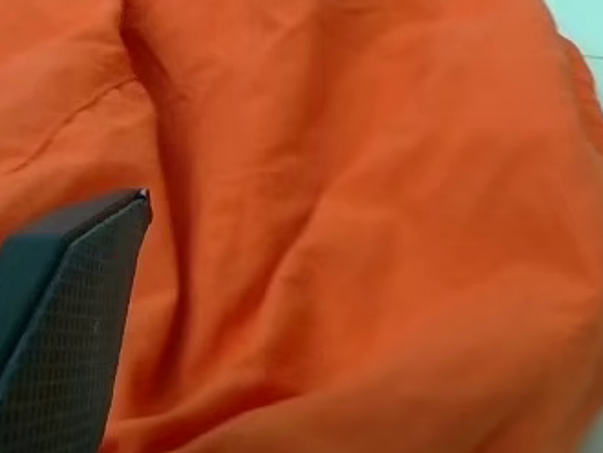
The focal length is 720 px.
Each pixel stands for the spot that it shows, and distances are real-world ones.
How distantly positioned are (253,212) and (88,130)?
0.05 meters

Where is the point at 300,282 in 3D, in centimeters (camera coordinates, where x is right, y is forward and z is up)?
(0.0, 16.9, -1.3)

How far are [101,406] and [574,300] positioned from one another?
0.11m

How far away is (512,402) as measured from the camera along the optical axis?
14.6 centimetres

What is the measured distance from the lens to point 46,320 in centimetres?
6.9

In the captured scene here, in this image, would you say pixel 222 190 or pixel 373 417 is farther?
pixel 222 190

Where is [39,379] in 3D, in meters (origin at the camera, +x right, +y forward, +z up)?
(-0.024, 0.068, -0.014)

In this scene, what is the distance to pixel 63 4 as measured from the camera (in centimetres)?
24.4

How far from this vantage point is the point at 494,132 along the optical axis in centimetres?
19.8

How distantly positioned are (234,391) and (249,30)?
0.13 meters

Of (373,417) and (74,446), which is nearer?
(74,446)

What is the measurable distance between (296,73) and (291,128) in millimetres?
22

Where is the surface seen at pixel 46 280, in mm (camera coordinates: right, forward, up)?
(-25, 71, -5)

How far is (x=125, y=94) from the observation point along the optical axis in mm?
213

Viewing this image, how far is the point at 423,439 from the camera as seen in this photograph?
14.0cm

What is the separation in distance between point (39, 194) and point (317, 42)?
0.10 metres

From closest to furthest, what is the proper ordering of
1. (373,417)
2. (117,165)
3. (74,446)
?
(74,446), (373,417), (117,165)

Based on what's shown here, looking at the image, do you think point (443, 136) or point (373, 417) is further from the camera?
point (443, 136)

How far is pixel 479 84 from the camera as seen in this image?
0.707 feet

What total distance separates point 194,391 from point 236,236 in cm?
4.3

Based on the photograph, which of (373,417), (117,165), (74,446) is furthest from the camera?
(117,165)

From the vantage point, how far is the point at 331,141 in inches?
8.31

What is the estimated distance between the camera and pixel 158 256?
183mm
